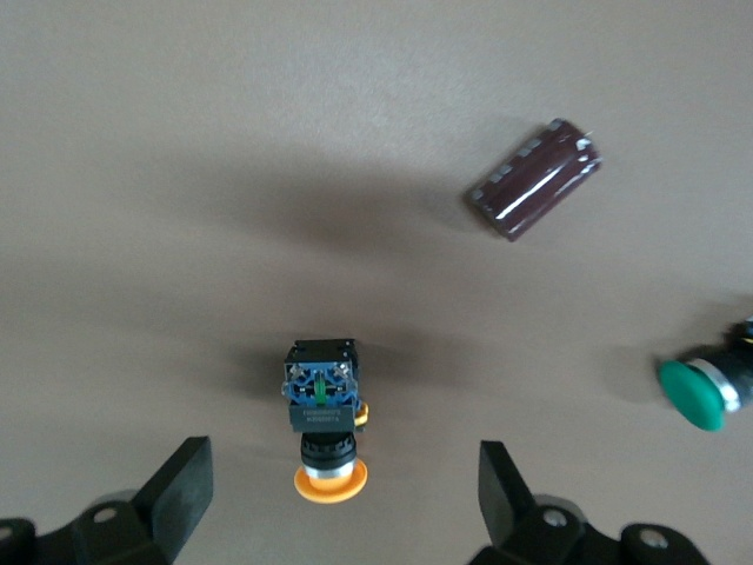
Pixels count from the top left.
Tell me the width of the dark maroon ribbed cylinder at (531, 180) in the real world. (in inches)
1.2 in
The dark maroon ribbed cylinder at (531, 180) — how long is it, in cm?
5.4 cm
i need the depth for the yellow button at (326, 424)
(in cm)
22.4 cm
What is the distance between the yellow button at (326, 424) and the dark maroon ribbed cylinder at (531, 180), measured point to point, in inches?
5.9 in
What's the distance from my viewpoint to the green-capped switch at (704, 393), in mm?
223 mm
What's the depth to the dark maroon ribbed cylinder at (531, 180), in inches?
7.7 in
